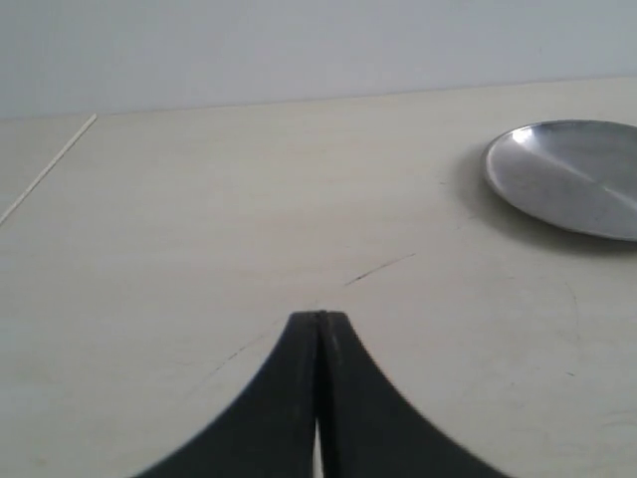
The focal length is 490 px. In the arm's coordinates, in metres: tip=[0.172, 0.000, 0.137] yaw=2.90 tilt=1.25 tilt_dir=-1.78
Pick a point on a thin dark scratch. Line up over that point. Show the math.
Thin dark scratch: at (377, 268)
Where the gripper would land: below the picture
Error right in the picture ≈ 0.028 m
Error up in the picture ≈ 0.200 m
Picture right, in the arm's axes = (cos(yaw), sin(yaw)) = (cos(2.90), sin(2.90)) = (-0.971, 0.239)
Picture up, in the arm's axes = (-sin(yaw), cos(yaw)) = (-0.239, -0.971)
Move = error right * picture right + error up * picture up = 0.028 * (-0.971, 0.239) + 0.200 * (-0.239, -0.971) = (-0.075, -0.188) m
New position = tip + move = (0.172, 0.000) + (-0.075, -0.188) = (0.097, -0.188) m
Length of the move = sqrt((-0.075)^2 + (-0.188)^2) = 0.202 m
Already lined up (within 0.02 m)? 0.202 >= 0.02, so no
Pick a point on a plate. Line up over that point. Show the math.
Plate: at (572, 179)
Where the gripper would land: below the picture
Error right in the picture ≈ 0.216 m
Error up in the picture ≈ 0.301 m
Picture right, in the arm's axes = (cos(yaw), sin(yaw)) = (cos(2.90), sin(2.90)) = (-0.971, 0.239)
Picture up, in the arm's axes = (-sin(yaw), cos(yaw)) = (-0.239, -0.971)
Move = error right * picture right + error up * picture up = 0.216 * (-0.971, 0.239) + 0.301 * (-0.239, -0.971) = (-0.282, -0.241) m
New position = tip + move = (0.172, 0.000) + (-0.282, -0.241) = (-0.110, -0.241) m
Length of the move = sqrt((-0.282)^2 + (-0.241)^2) = 0.371 m
Already lined up (within 0.02 m)? 0.371 >= 0.02, so no
